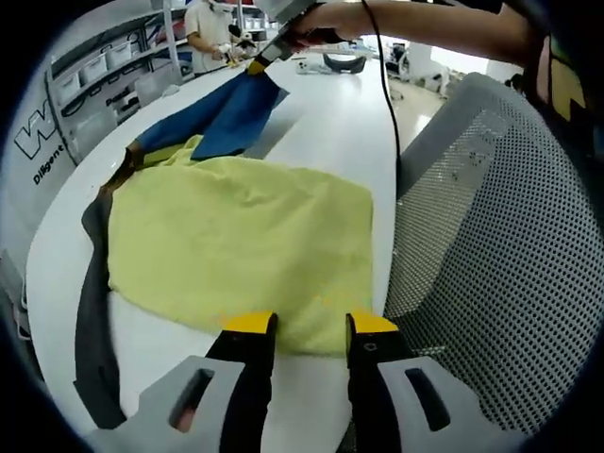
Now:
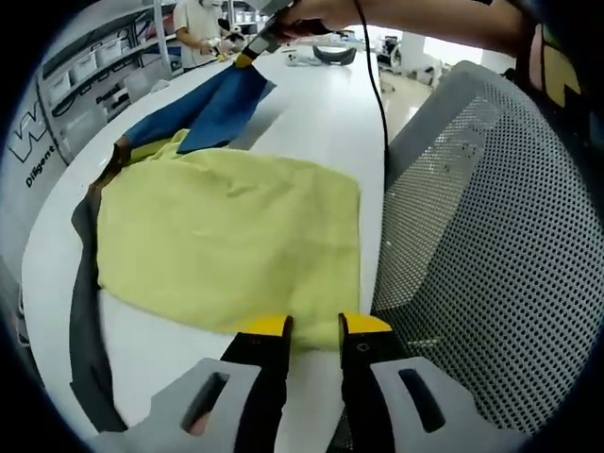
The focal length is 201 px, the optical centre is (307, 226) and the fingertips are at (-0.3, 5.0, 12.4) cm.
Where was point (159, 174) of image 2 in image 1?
[173, 180]
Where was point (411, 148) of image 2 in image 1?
[424, 159]
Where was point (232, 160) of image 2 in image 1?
[248, 169]
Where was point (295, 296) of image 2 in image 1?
[308, 303]
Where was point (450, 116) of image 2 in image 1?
[463, 128]
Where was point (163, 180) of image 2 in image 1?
[177, 186]
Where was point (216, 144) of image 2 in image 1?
[231, 153]
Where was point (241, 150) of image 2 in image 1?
[255, 159]
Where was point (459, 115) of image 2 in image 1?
[470, 126]
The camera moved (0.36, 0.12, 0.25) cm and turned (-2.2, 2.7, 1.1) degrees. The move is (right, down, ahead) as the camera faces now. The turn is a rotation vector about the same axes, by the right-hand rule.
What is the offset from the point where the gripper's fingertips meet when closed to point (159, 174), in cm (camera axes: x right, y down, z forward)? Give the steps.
In image 1: (173, 180)
Lens distortion: too large to triangulate
Depth ≈ 18.8 cm
Right of the camera ≈ -17.7 cm
Down from the camera ≈ -6.3 cm
Offset = (right, down, depth) - fingertips = (-17.7, -6.3, 18.8) - (-0.3, 5.0, 12.4) = (-17.4, -11.3, 6.4) cm
Would closing now pinch that exact spot? no
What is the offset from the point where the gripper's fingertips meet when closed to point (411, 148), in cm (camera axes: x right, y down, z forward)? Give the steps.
In image 1: (424, 159)
Lens distortion: too large to triangulate
Depth ≈ 20.7 cm
Right of the camera ≈ 12.8 cm
Down from the camera ≈ -9.5 cm
Offset = (right, down, depth) - fingertips = (12.8, -9.5, 20.7) - (-0.3, 5.0, 12.4) = (13.1, -14.5, 8.3) cm
Would closing now pinch that exact spot? no
